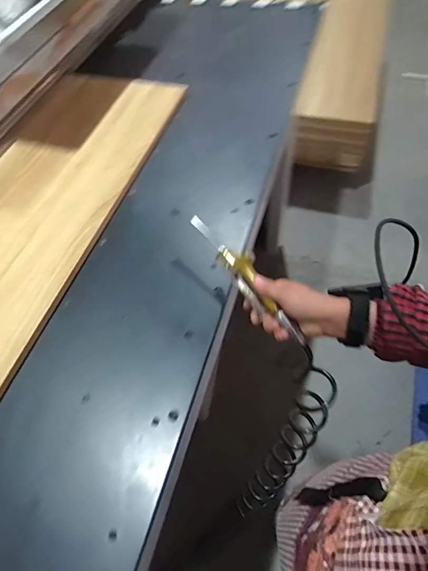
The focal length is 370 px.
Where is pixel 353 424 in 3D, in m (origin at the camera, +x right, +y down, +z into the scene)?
(0.501, 0.497, 1.329)

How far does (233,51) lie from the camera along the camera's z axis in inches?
40.45

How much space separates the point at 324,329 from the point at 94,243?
1.343 feet

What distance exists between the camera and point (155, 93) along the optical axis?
85.4 cm

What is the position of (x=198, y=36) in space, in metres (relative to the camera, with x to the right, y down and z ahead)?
(-0.043, -0.705, 1.053)

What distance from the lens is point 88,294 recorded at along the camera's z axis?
23.80 inches

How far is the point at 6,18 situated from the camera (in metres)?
0.61

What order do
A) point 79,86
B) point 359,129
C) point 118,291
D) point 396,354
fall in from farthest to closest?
1. point 359,129
2. point 79,86
3. point 118,291
4. point 396,354

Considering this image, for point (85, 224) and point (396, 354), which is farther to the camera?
point (85, 224)

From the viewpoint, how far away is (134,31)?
105.4 centimetres

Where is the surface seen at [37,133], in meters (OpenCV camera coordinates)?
(-0.382, -0.328, 0.802)

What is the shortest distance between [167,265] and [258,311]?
176 millimetres

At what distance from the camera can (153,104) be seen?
2.730 ft

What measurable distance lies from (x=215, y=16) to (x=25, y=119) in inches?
25.96

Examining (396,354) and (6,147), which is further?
(6,147)

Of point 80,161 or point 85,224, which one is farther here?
point 80,161

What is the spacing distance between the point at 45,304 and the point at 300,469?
1.12 m

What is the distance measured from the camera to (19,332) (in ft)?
1.84

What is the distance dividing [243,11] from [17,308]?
3.614ft

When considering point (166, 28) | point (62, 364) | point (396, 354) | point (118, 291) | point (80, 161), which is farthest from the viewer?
point (166, 28)

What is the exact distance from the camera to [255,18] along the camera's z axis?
108.9 cm

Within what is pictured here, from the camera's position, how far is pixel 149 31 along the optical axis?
105.3cm

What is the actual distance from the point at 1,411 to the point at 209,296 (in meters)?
0.33
